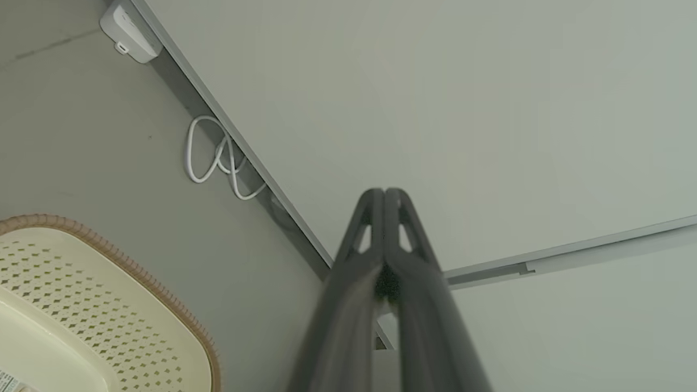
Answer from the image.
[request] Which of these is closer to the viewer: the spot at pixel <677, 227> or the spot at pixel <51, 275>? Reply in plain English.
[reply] Of the two, the spot at pixel <677, 227> and the spot at pixel <51, 275>, the one nearest the camera is the spot at pixel <51, 275>.
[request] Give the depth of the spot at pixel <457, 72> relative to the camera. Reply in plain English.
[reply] The spot at pixel <457, 72> has a depth from the camera of 612 millimetres.
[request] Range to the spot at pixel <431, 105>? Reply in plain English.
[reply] The depth at the spot at pixel <431, 105> is 655 millimetres.
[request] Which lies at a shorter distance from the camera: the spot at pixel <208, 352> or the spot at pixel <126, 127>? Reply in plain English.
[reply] Of the spot at pixel <126, 127> and the spot at pixel <208, 352>, the one nearer the lens is the spot at pixel <208, 352>.
